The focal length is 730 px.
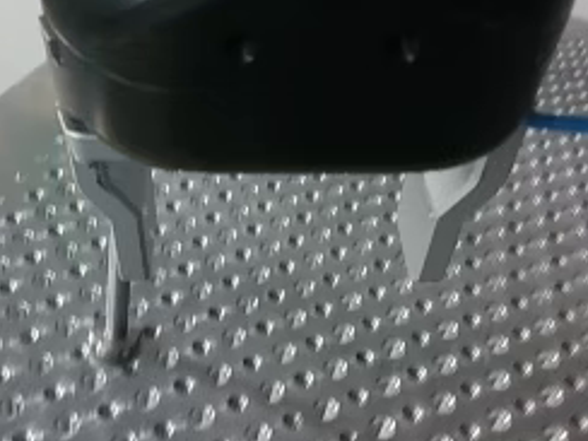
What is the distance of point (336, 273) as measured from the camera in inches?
12.78

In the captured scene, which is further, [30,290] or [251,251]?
[251,251]

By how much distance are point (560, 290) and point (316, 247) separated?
11.1 centimetres

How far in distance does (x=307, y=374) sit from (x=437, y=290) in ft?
0.273

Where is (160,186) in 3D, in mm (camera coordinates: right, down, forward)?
(-65, -16, 352)

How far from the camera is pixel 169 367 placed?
0.264 metres

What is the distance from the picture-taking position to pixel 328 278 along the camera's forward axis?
12.76 inches

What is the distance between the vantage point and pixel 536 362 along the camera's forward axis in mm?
304

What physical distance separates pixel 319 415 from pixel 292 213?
0.120 m

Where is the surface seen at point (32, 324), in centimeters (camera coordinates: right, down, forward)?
(-9.8, 3.9, 26.7)

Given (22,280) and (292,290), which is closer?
(22,280)

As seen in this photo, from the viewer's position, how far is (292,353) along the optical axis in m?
0.281

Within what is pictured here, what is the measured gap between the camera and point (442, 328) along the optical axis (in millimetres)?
313

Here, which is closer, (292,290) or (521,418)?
(521,418)

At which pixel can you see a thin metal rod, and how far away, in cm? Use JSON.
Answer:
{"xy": [119, 316], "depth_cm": 25.7}

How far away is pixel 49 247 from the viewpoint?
0.303 meters

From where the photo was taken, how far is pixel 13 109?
0.387m

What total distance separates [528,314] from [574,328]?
0.063 feet
